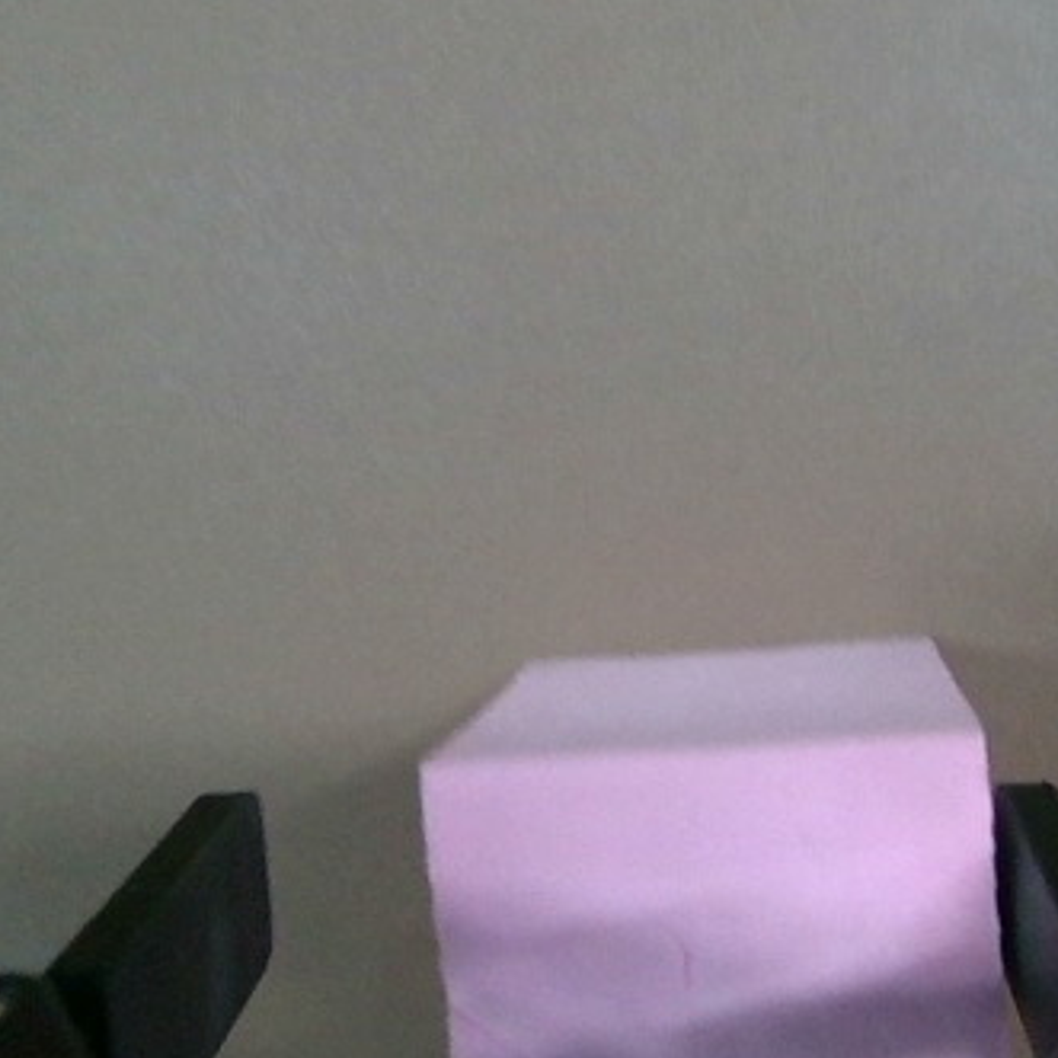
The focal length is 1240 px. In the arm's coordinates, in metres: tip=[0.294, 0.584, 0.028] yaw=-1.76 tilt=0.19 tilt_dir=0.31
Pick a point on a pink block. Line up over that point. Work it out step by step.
Pink block: at (714, 864)
Going straight down, the gripper lands at: (636, 806)
Error right in the image ≈ 0.014 m
Error up in the image ≈ 0.003 m
Image right, in the arm's axes = (cos(yaw), sin(yaw)) = (cos(-1.76), sin(-1.76)) = (-0.188, -0.982)
Image up, in the arm's axes = (-sin(yaw), cos(yaw)) = (0.982, -0.188)
Move = error right × image right + error up × image up = 0.014 × (-0.188, -0.982) + 0.003 × (0.982, -0.188) = (0.000, -0.014) m
Goal = tip + move = (0.294, 0.584) + (0.000, -0.014) = (0.294, 0.570) m
Length of the move = √(0.000² + (-0.014)²) = 0.014 m
Lined up before the move (within 0.02 m)? 0.014 < 0.02, so yes
